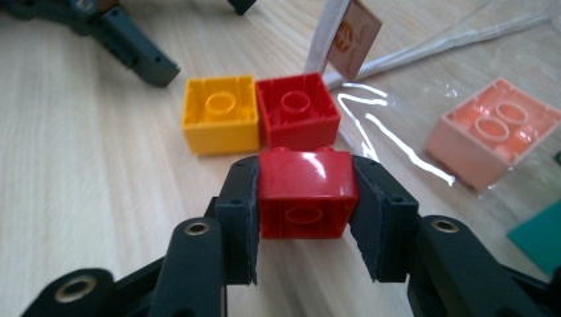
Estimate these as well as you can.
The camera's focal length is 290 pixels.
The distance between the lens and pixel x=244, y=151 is 5.2 inches.
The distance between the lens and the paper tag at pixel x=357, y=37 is 4.6 inches.
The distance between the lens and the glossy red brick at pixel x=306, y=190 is 3.2 inches.
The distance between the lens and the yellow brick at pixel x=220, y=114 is 4.8 inches.
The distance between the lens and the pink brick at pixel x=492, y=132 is 4.5 inches.
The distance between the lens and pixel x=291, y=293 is 4.0 inches.
